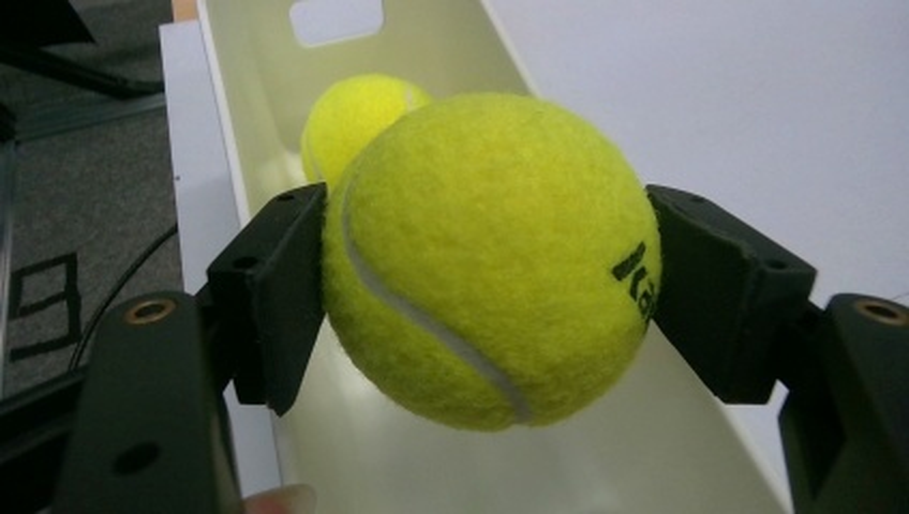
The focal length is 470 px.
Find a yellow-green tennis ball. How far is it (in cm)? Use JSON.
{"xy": [489, 279], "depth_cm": 6.0}
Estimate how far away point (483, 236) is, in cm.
6.0
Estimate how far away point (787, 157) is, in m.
0.257
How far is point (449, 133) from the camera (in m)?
0.066
